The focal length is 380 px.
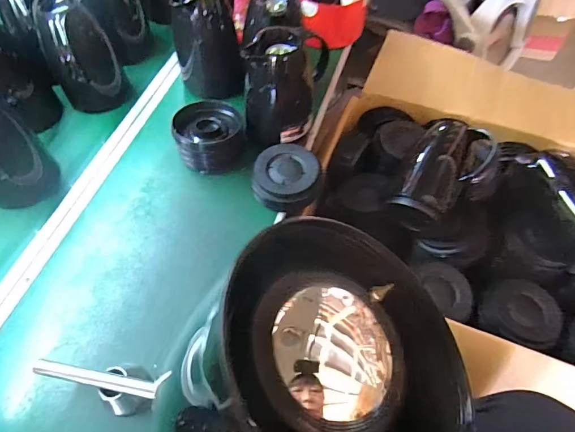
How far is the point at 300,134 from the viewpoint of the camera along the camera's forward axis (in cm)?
70.0

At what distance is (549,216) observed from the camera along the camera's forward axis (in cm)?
67.0

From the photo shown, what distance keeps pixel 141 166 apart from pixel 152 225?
0.125m

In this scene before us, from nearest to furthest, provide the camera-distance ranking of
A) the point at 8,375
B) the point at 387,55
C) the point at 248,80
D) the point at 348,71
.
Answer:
the point at 8,375 < the point at 248,80 < the point at 387,55 < the point at 348,71

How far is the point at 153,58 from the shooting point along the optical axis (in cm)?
91.7

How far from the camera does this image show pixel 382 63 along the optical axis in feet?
3.014

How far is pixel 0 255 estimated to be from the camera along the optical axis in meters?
0.591

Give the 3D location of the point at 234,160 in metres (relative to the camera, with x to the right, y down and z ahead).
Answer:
(-0.101, -0.104, 0.707)

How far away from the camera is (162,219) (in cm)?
65.1

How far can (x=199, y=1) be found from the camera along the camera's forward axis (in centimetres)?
66.1

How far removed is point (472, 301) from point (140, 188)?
62.4cm

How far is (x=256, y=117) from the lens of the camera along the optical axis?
68.7cm

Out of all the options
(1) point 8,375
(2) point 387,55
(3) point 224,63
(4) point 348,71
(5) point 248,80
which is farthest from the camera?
(4) point 348,71

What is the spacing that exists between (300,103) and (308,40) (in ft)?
0.330

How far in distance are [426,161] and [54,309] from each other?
0.665 m

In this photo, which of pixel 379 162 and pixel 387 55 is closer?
pixel 379 162

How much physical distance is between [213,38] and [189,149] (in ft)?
0.743

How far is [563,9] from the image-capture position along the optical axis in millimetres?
1851

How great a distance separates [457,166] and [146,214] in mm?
548

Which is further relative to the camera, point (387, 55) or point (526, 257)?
point (387, 55)

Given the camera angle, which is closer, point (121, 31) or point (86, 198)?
point (86, 198)

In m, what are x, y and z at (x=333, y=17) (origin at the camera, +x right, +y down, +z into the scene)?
(0.100, -0.438, 0.853)

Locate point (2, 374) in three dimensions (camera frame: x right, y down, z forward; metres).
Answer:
(-0.396, 0.219, 0.507)
